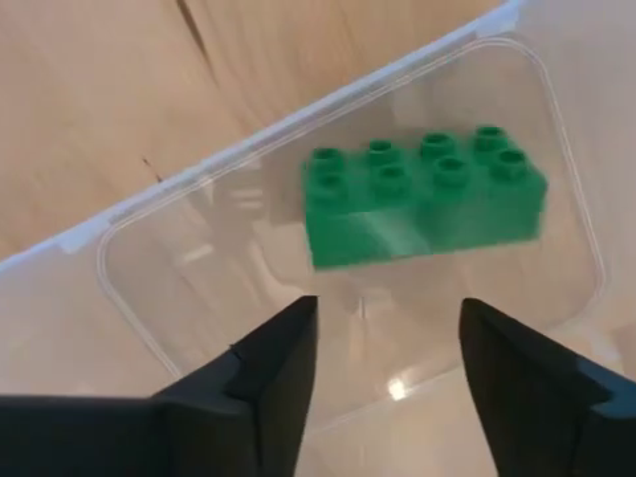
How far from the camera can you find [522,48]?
0.140 m

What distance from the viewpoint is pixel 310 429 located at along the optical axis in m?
0.199

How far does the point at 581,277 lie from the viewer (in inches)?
6.48

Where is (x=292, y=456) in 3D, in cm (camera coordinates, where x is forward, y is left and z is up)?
(8.2, 0.5, -4.2)

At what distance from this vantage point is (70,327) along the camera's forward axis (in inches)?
7.30

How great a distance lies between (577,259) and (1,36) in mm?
220

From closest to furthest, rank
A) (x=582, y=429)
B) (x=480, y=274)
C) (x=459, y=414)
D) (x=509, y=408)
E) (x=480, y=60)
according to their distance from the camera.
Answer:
(x=582, y=429) < (x=509, y=408) < (x=480, y=60) < (x=480, y=274) < (x=459, y=414)

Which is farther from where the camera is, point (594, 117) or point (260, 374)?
point (594, 117)

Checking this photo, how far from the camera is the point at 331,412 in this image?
0.638 ft

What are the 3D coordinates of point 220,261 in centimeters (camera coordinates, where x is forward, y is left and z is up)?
(17.3, 3.8, -0.9)

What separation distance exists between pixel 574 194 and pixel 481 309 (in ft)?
0.306

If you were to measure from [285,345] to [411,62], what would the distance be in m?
0.110

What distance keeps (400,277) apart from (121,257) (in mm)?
110

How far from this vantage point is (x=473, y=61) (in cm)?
14.3

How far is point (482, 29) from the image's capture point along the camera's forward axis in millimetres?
140

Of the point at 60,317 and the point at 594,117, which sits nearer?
the point at 594,117

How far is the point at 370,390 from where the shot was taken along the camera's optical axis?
186 mm
